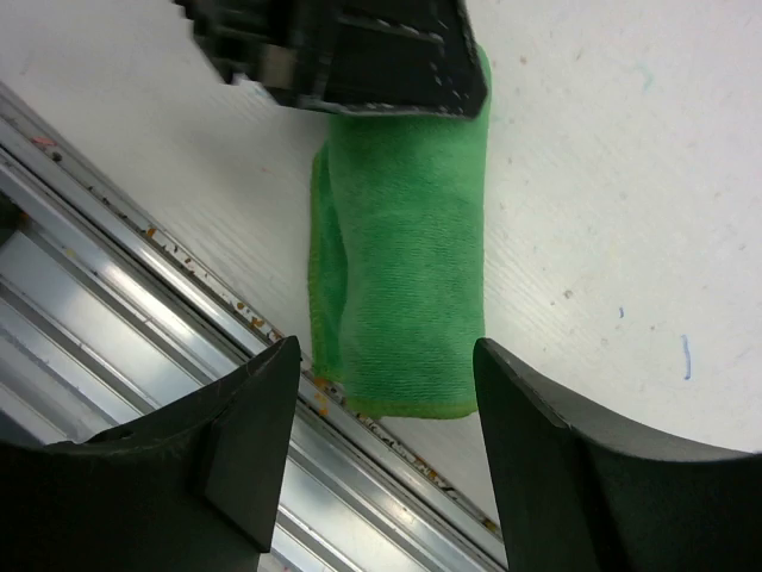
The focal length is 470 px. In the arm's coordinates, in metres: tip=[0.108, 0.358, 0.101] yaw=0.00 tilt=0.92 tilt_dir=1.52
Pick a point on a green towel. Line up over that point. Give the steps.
Green towel: pixel (398, 181)
Going straight down, the gripper lands at: (381, 343)
Error right in the picture ≈ 0.006 m
Error up in the picture ≈ 0.061 m
Picture right, in the arm's axes = (cos(yaw), sin(yaw)) = (cos(0.00), sin(0.00)) = (1.000, 0.000)
Picture up, in the arm's axes = (-sin(yaw), cos(yaw)) = (0.000, 1.000)
Move = error right × picture right + error up × picture up = 0.006 × (1.000, 0.000) + 0.061 × (0.000, 1.000) = (0.006, 0.061) m
Goal = tip + move = (0.108, 0.358) + (0.006, 0.061) = (0.114, 0.419) m
Distance to move = √(0.006² + 0.061²) = 0.061 m
Lined up to begin with (within 0.02 m)? 0.061 ≥ 0.02, so no
